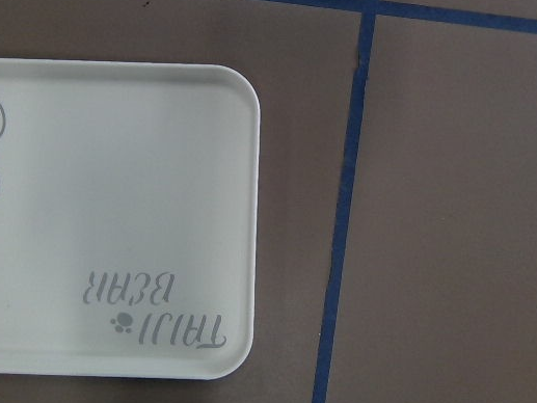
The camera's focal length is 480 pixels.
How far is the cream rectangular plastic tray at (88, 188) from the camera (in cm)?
34.8
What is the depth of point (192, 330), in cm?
35.4
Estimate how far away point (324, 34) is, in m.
0.35
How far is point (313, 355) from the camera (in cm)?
35.7
